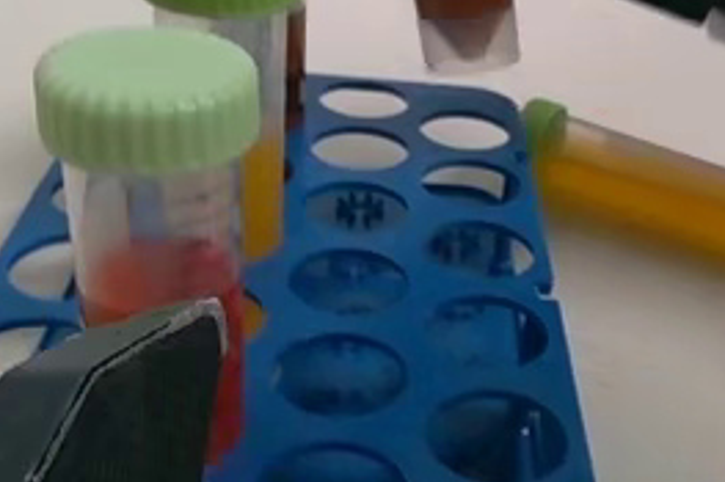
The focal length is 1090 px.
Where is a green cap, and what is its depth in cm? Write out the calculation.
Position in the image: (130, 100)
Edge pixels: (37, 100), (257, 100)
Size in the image = 257 - 37 = 220 px
Real size ~ 3.2 cm
Depth = focal length * real size / size in the image = 1090 * 3.2 / 220 = 15.9 cm
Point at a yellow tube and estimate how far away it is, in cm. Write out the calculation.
Position in the image: (602, 177)
Edge pixels: (653, 244), (686, 157)
Size in the image = sqrt((686 - 653)**2 + (244 - 157)**2) = 93 px
Real size ~ 3.2 cm
Depth = focal length * real size / size in the image = 1090 * 3.2 / 93 = 37.5 cm
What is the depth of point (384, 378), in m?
0.228
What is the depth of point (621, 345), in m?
0.314
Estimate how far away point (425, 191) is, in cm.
29.0
